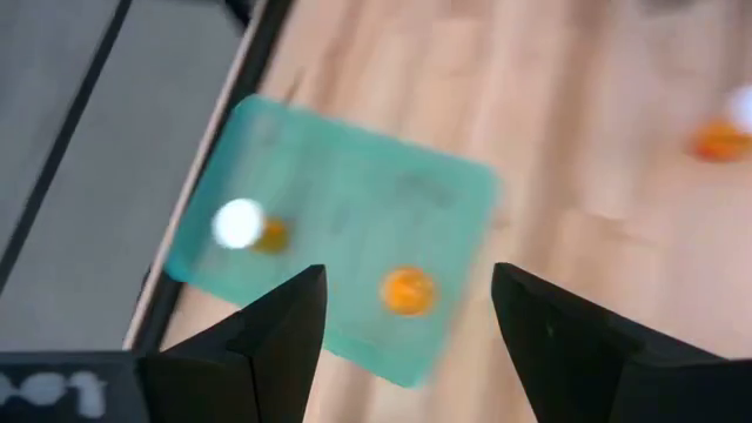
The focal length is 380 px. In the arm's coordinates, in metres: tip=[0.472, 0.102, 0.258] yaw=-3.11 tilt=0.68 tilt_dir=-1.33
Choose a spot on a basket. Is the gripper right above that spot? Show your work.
Basket: at (341, 187)
Spot straight below the gripper: (437, 320)
Offset right in the image ≈ -0.095 m
Offset up in the image ≈ 0.137 m
Image right, in the arm's axes = (cos(yaw), sin(yaw)) = (cos(-3.11), sin(-3.11)) = (-1.000, -0.032)
Image up, in the arm's axes = (-sin(yaw), cos(yaw)) = (0.032, -1.000)
Move = offset right × image right + offset up × image up = -0.095 × (-1.000, -0.032) + 0.137 × (0.032, -1.000) = (0.099, -0.134) m
Goal = tip + move = (0.472, 0.102) + (0.099, -0.134) = (0.571, -0.032) m
Distance to move = √(0.099² + (-0.134)²) = 0.167 m
Lined up (within 0.02 m)? 0.167 ≥ 0.02, so no
